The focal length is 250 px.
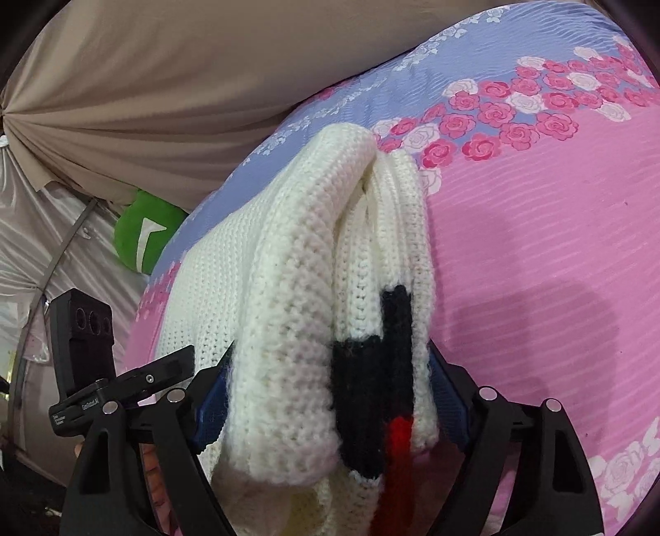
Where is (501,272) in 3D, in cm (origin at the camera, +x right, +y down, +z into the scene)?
(8.3, -0.2, 10.4)

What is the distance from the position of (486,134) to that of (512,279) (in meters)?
0.118

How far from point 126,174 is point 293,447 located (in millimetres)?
917

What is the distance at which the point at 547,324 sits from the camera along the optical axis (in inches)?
3.11

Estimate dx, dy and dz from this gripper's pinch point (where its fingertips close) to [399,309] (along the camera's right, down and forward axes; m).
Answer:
(0.024, -0.025, -0.036)

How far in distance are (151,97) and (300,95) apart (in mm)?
329

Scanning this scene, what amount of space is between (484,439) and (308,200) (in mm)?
99

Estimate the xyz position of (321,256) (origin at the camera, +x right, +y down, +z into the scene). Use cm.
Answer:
(-0.3, -0.7, 9.1)

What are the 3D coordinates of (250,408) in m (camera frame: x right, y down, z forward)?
(-0.024, 0.040, 0.068)

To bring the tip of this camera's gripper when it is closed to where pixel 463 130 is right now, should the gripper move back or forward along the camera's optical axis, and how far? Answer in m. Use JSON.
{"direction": "forward", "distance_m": 0.027}

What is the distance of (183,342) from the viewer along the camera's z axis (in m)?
0.153

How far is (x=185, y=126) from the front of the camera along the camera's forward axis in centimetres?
44.6

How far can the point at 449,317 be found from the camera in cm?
11.3

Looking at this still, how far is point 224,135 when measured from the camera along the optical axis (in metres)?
0.519

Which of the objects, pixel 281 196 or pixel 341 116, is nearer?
pixel 281 196

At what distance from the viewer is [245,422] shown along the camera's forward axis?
0.066 m

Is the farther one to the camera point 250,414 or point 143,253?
point 143,253

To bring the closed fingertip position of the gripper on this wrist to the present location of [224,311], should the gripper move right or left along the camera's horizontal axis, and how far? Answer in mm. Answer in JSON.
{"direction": "left", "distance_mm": 62}

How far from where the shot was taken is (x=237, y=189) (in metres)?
0.422

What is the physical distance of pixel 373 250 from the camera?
0.104m

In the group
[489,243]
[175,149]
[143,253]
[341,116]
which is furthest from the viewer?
[143,253]

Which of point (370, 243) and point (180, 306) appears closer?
point (370, 243)

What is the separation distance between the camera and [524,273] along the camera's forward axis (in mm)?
96

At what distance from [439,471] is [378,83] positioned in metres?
0.411

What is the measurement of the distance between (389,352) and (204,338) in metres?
0.110

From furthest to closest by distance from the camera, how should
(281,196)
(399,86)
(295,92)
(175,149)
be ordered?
(175,149) → (295,92) → (399,86) → (281,196)

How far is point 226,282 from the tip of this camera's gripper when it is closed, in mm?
75
